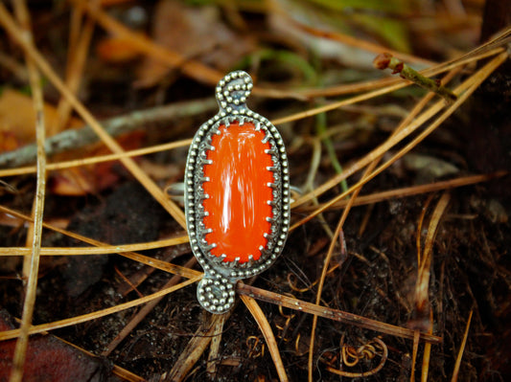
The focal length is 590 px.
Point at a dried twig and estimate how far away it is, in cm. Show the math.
Pixel: (332, 314)
Edge pixels: (236, 287), (441, 341)
Span in the image = sqrt((441 - 236)^2 + (341 - 287)^2) = 212 px
True span ≈ 3.4 cm
Depth = focal length * true span / span in the image = 590 * 3.4 / 212 = 9.5 cm
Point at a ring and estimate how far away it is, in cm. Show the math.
Pixel: (236, 193)
Edge pixels: (226, 310), (242, 71)
Span in the image = sqrt((242 - 226)^2 + (310 - 71)^2) = 240 px
True span ≈ 4.2 cm
Depth = focal length * true span / span in the image = 590 * 4.2 / 240 = 10.3 cm
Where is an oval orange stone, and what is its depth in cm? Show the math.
Pixel: (238, 192)
Edge pixels: (237, 122), (240, 262)
Span in the image = sqrt((240 - 237)^2 + (262 - 122)^2) = 140 px
True span ≈ 2.4 cm
Depth = focal length * true span / span in the image = 590 * 2.4 / 140 = 10.1 cm
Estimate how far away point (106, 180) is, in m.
0.117
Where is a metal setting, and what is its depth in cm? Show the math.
Pixel: (195, 195)
Edge pixels: (223, 312), (241, 71)
Span in the image = sqrt((241 - 223)^2 + (312 - 71)^2) = 242 px
True span ≈ 4.2 cm
Depth = focal length * true span / span in the image = 590 * 4.2 / 242 = 10.2 cm
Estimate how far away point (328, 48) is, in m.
0.147
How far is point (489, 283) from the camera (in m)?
0.100
